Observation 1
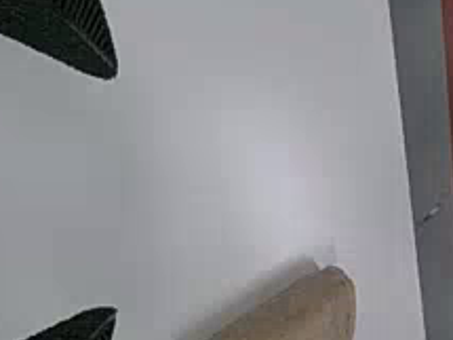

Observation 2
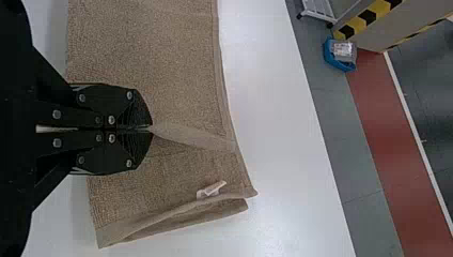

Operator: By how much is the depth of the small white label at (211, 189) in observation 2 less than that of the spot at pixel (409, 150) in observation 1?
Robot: 168.6 cm
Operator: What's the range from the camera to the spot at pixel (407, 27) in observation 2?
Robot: 205.9 cm
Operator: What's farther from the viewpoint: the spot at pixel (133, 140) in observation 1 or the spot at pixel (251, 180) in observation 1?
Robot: The spot at pixel (251, 180) in observation 1
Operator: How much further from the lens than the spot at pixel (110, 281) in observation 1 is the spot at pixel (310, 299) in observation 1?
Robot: 8.7 cm
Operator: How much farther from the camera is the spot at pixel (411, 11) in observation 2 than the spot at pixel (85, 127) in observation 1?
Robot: 153.7 cm
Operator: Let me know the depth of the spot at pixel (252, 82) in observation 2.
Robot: 35.4 cm
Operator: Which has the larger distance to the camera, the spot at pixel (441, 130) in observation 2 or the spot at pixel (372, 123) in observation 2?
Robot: The spot at pixel (441, 130) in observation 2
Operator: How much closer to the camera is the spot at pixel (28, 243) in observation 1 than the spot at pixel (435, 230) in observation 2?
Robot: 169.9 cm
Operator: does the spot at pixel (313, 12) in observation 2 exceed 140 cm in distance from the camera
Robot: Yes
